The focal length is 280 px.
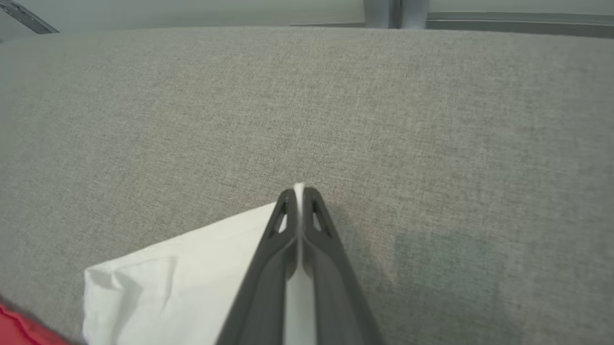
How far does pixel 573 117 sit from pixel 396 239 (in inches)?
3.44

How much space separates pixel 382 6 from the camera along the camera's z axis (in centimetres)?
43.5

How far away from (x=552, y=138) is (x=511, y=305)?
0.067m

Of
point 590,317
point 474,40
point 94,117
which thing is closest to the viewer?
point 590,317

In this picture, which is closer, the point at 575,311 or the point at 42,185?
the point at 575,311

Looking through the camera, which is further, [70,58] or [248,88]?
[70,58]

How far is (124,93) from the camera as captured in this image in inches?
7.84

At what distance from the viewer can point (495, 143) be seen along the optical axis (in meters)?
0.118

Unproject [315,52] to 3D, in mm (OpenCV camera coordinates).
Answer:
(5, -71, 164)

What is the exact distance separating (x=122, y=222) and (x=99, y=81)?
0.445 ft

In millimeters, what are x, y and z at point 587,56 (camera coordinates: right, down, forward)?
(125, -52, 124)

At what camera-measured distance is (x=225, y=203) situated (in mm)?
142

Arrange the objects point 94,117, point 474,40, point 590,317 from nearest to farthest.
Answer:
point 590,317 < point 474,40 < point 94,117

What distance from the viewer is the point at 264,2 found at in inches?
19.04

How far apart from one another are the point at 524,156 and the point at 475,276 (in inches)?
2.05

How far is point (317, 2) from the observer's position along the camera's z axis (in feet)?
1.515

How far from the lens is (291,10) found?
48.9cm

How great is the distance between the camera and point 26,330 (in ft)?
0.484

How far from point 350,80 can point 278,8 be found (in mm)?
425

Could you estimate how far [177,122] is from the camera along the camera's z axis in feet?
0.565

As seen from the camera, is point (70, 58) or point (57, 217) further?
point (70, 58)

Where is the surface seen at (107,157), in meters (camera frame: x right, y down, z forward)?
(-0.137, -0.010, 0.179)
